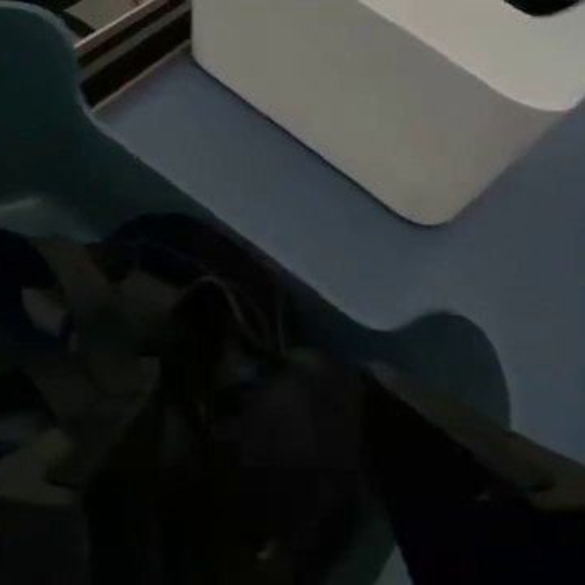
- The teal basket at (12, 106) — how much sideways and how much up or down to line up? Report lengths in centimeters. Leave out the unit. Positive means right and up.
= [-8.5, +5.6]
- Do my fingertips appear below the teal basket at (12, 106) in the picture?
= yes
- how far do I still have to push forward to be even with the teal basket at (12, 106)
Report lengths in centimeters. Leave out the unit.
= 10.4
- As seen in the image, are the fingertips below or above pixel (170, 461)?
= above
